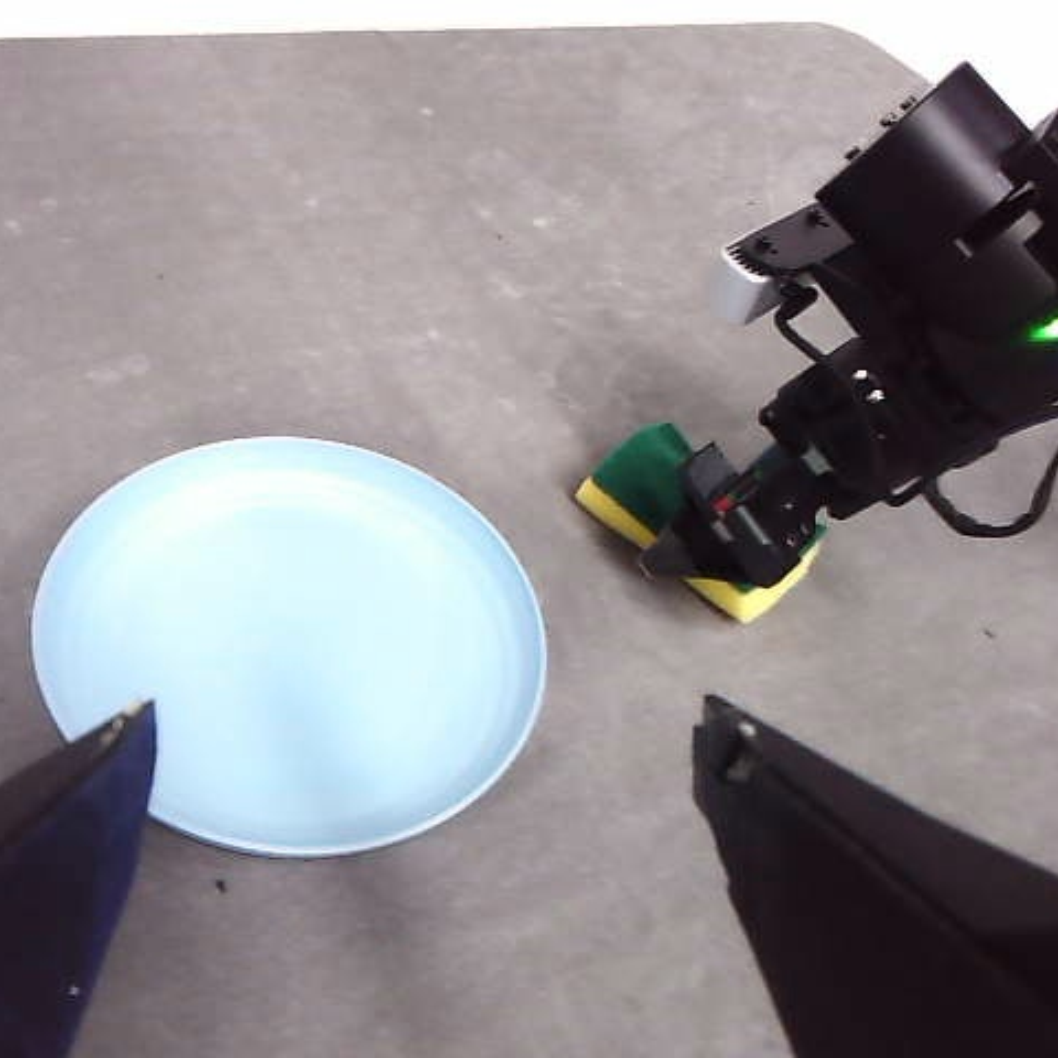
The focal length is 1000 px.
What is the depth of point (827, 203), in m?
0.353
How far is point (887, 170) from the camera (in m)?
0.335
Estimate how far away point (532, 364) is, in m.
0.575
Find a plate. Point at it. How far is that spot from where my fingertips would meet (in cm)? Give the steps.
Where the fingertips would meet: pixel (426, 732), depth ≈ 13.3 cm
Plate: pixel (325, 622), depth ≈ 42.0 cm
Forward = object depth - fingertip depth = 42.0 - 13.3 = 28.7 cm
Right of the fingertips ≈ -4.3 cm
Down from the fingertips ≈ 1.2 cm
Total distance = √(forward² + right² + down²) = √(28.7² + (-4.3)² + 1.2²) = 29.0 cm
